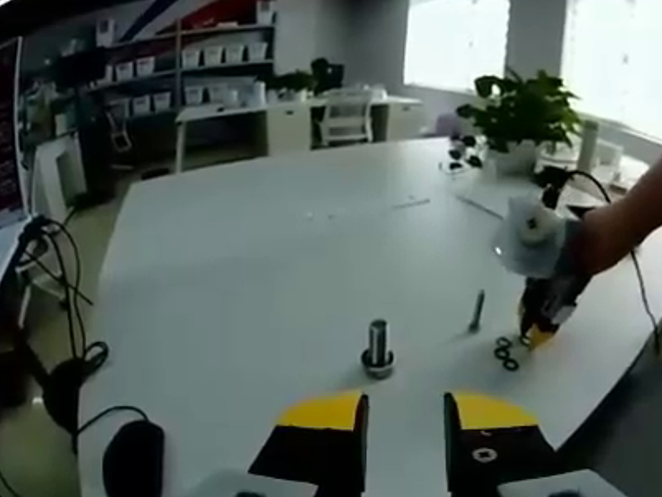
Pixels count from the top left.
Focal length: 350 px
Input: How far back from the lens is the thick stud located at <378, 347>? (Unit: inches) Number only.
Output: 14.3
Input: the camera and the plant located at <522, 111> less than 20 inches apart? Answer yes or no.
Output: no
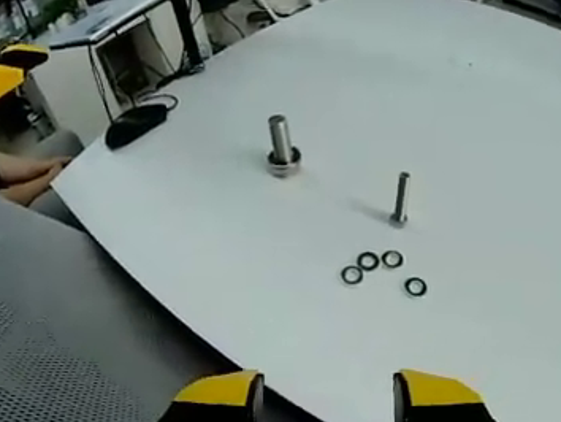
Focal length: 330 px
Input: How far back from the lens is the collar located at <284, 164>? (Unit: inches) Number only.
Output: 14.1
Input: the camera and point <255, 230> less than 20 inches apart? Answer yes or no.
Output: yes
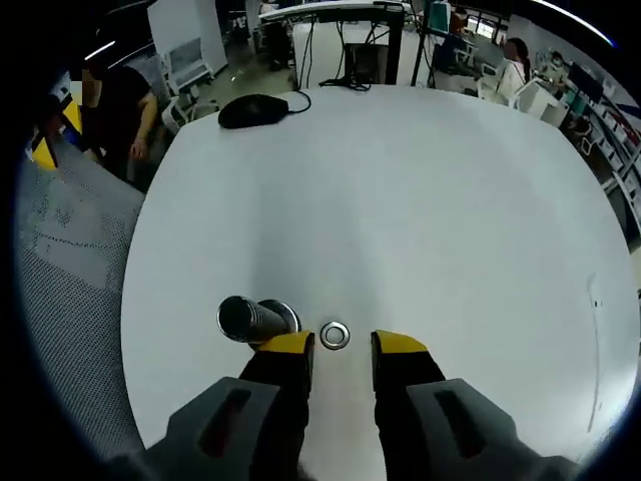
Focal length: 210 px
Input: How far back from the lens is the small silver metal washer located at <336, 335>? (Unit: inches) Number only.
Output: 5.2
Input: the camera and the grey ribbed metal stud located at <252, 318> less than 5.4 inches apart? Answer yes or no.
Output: yes
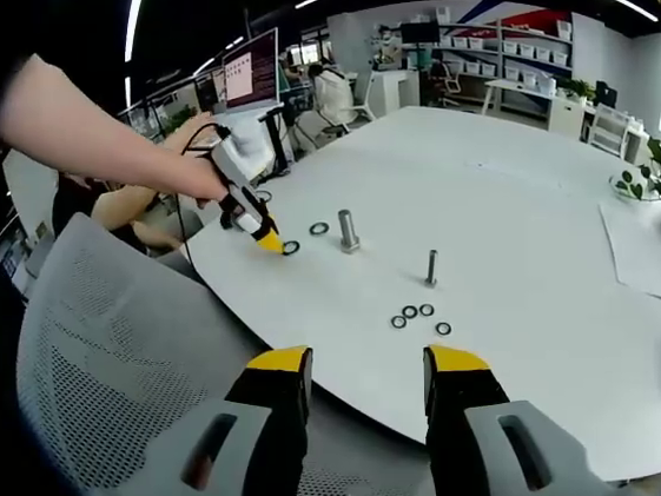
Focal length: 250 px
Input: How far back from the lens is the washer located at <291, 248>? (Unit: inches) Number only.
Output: 16.8
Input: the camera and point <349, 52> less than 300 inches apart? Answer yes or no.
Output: yes
